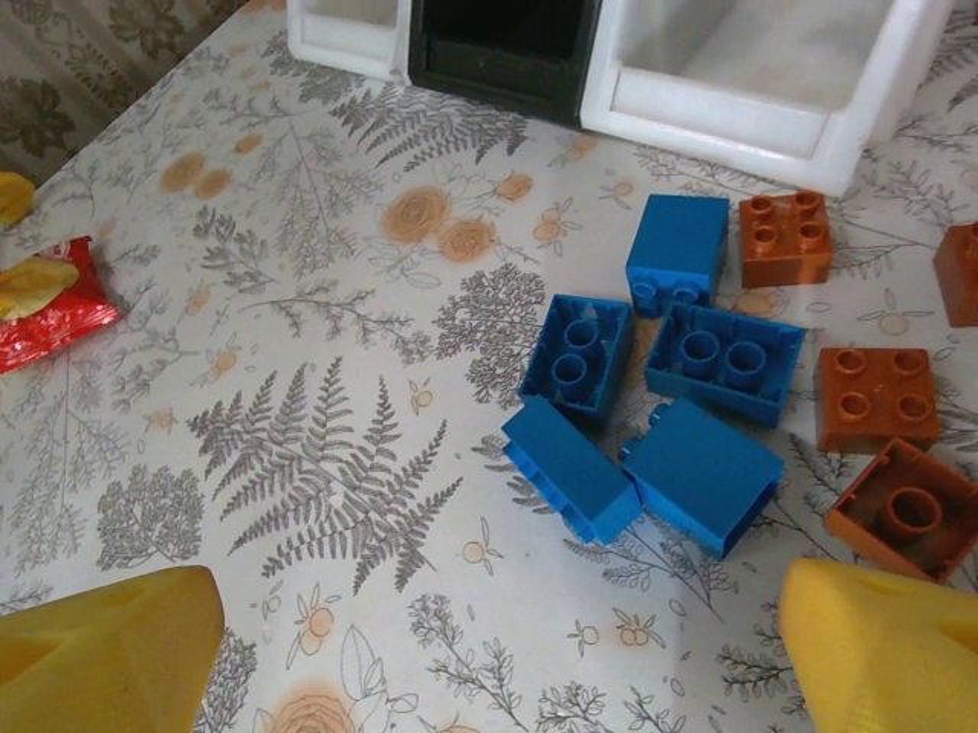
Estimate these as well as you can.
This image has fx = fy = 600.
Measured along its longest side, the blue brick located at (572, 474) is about 5 centimetres.
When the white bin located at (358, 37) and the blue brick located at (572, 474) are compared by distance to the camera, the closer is the blue brick.
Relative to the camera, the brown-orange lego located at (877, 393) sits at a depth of 19 centimetres.
